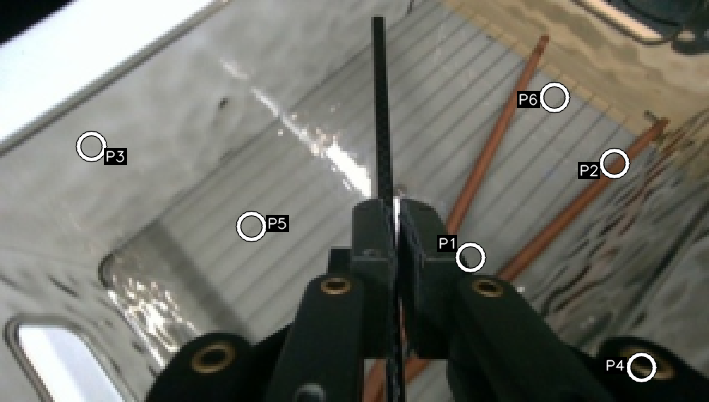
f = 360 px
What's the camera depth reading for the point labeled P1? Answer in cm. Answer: 16.6 centimeters
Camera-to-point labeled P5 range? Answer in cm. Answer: 17.3 centimeters
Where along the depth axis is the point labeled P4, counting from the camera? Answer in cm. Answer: 5.3 centimeters
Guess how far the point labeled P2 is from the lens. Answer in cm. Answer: 17.9 centimeters
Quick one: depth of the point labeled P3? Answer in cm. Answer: 12.5 centimeters
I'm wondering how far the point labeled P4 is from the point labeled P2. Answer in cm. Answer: 15.9 centimeters
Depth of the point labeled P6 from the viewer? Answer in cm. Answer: 19.3 centimeters
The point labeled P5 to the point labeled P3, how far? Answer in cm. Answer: 7.1 centimeters
